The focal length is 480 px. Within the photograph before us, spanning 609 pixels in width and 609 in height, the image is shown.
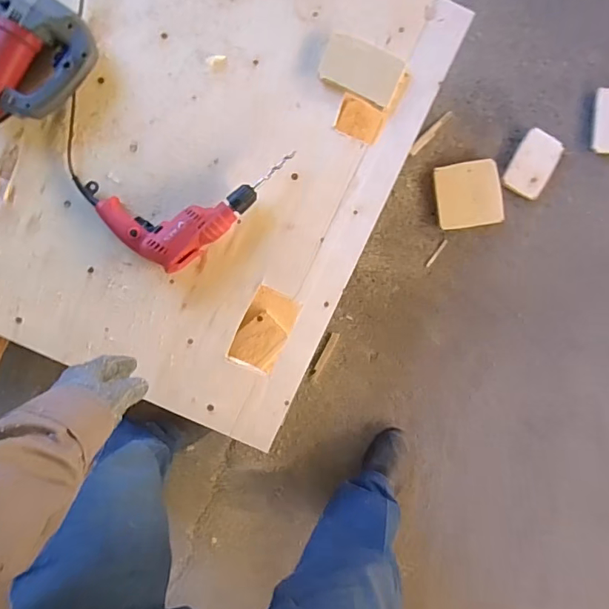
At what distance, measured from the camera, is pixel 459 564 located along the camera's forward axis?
1255 millimetres

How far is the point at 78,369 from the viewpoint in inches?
19.50

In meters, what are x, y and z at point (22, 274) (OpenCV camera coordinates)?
(-0.549, -0.058, 0.934)

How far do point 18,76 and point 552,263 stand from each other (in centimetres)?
121.9

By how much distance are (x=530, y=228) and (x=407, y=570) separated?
91.2 cm

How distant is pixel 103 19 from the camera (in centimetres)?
91.1

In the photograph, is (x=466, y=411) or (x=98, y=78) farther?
(x=466, y=411)

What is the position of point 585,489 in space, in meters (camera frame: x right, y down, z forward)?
(0.740, 0.487, 1.264)

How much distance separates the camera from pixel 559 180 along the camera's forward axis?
3.770 feet

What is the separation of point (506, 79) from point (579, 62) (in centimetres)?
17.9

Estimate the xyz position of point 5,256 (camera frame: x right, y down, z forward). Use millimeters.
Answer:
(-581, -93, 933)

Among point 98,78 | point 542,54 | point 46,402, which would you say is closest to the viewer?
point 46,402

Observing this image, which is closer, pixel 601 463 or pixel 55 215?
pixel 55 215

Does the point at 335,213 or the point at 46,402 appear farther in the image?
the point at 335,213

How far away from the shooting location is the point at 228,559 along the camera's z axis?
3.848 feet

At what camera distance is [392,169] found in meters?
0.925

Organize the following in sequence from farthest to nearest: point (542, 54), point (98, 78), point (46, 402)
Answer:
point (542, 54) > point (98, 78) > point (46, 402)

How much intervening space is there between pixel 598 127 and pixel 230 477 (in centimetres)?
122.5

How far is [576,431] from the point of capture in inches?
49.32

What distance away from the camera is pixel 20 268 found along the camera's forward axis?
93.2 cm

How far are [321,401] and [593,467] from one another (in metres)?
0.754

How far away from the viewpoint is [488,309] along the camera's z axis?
119.0cm

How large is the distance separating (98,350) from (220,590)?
26.75 inches
